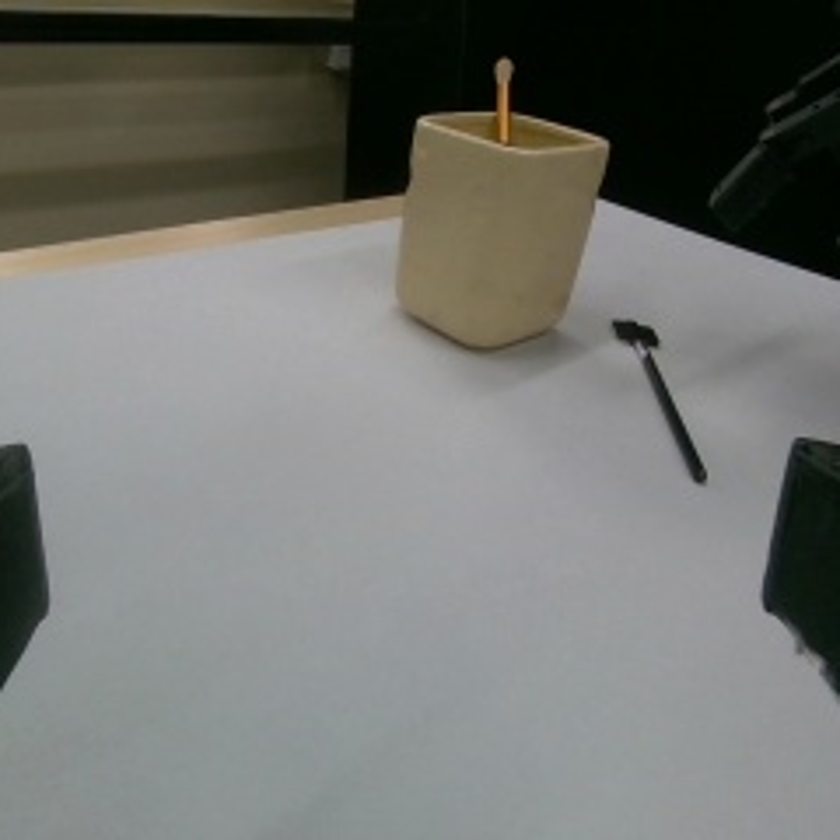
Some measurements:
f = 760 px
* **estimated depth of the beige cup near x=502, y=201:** 37 cm
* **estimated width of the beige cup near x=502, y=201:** 10 cm
